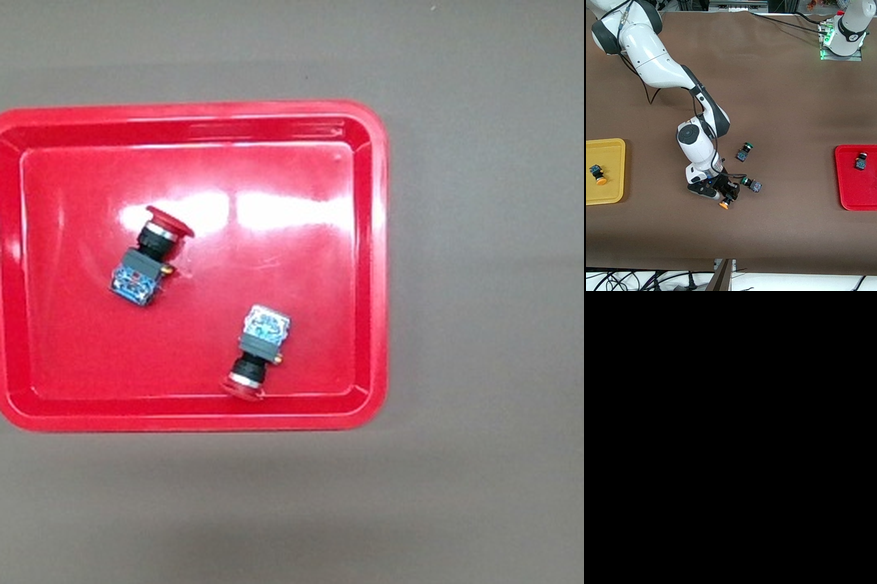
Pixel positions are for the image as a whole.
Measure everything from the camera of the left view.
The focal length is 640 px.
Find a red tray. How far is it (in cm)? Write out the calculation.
Pixel: (61, 316)
Endpoints: (181, 106), (190, 432)
Apparent span = √((190 - 181)² + (432 - 106)²) = 326 px
Actual span ≈ 26.5 cm
Depth = focal length × actual span / apparent span = 640 × 26.5 / 326 = 52.0 cm
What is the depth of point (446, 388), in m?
0.56
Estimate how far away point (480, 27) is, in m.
0.52
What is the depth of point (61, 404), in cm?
56.4
